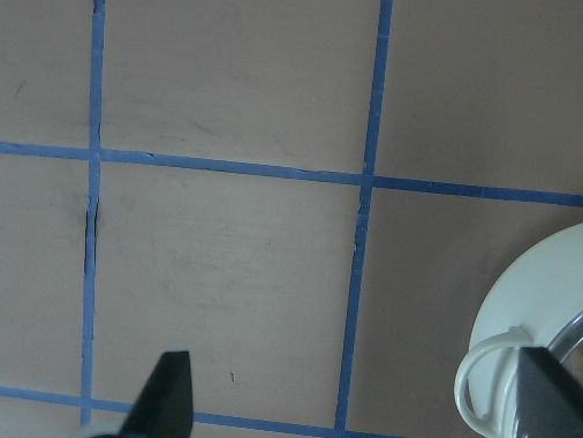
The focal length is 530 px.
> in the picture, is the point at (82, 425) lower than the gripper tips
Yes.
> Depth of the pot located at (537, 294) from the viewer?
37.0cm.
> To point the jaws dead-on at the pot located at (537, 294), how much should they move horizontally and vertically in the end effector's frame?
14.6cm right, then 5.1cm down.
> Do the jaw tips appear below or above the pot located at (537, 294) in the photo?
Below.
